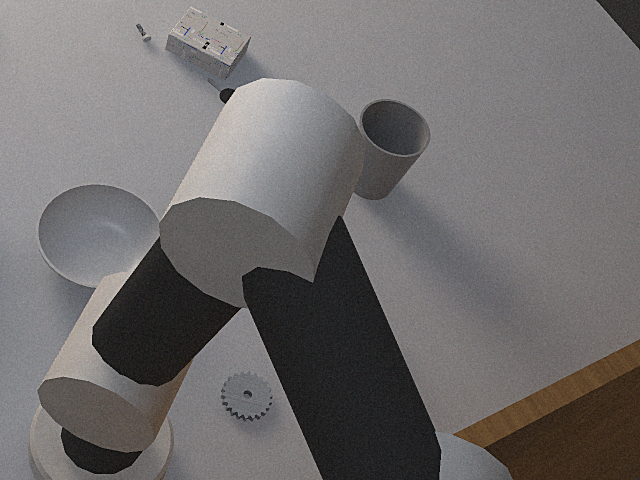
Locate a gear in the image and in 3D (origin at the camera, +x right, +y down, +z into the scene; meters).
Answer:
[243,404], at (-0.081, 0.174, 1.185)

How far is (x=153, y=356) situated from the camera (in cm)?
87.4

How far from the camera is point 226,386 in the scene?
46.91 inches

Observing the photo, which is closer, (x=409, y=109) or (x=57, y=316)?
(x=57, y=316)

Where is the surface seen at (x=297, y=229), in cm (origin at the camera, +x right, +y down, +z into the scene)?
(-1.4, -0.6, 68.5)

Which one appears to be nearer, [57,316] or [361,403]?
[361,403]

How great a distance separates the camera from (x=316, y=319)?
27.89 inches

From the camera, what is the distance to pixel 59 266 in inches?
47.82

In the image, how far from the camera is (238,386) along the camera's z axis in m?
1.196

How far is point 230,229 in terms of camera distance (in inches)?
27.40

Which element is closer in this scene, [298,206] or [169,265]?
[298,206]

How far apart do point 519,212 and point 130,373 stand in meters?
0.712

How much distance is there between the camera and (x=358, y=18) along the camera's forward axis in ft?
5.230

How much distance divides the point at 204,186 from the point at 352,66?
879 mm

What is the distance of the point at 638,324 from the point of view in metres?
1.410

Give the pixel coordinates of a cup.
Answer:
(392, 136)

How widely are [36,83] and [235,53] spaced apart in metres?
0.255

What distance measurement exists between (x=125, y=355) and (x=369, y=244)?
1.740 feet

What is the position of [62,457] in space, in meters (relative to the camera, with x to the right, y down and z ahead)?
(-0.246, 0.208, 1.069)
